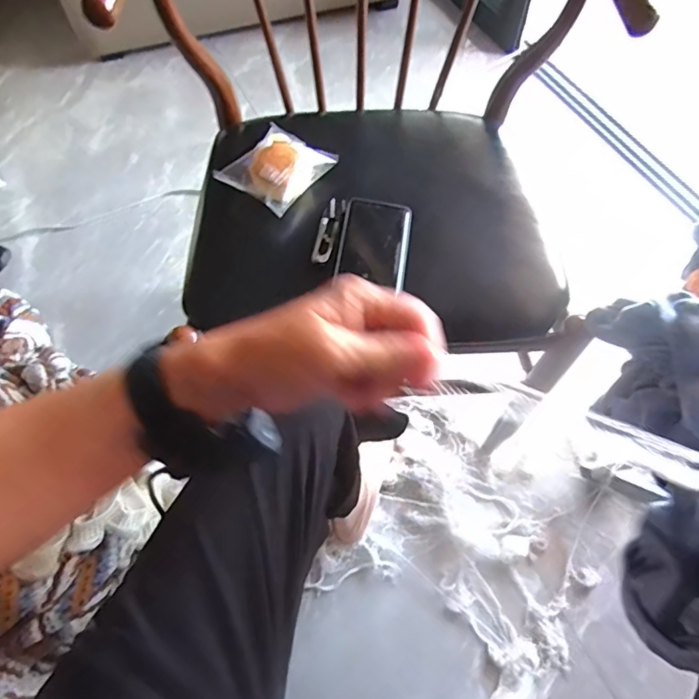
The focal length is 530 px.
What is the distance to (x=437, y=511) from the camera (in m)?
0.863

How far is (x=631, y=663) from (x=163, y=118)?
145.5 centimetres

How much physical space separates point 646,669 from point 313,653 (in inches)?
18.88

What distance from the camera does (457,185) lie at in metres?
0.664

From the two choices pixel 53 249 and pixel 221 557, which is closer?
pixel 221 557

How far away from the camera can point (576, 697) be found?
752 mm

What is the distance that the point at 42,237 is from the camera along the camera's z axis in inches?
44.51

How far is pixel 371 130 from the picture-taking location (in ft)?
2.379

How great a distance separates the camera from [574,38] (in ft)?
4.900

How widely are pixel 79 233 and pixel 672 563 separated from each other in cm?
120.1

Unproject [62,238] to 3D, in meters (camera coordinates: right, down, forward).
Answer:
(-0.620, -0.241, 1.142)

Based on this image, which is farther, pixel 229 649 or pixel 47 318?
pixel 47 318

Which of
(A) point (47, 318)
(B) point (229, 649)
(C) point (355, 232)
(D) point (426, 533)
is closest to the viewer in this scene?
(B) point (229, 649)

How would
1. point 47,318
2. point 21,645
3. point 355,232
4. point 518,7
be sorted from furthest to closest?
point 518,7, point 47,318, point 21,645, point 355,232

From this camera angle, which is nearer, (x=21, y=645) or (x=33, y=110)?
(x=21, y=645)

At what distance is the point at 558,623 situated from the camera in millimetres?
791

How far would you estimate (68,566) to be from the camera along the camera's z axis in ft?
2.375

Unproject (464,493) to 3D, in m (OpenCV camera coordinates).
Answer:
(0.190, 0.238, 0.875)

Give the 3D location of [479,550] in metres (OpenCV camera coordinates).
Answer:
(0.205, 0.315, 0.830)

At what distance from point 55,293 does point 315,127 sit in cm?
67.3

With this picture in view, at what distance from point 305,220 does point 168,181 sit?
2.468ft

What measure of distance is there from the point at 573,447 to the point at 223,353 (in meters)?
0.773

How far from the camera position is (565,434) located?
89.7 cm
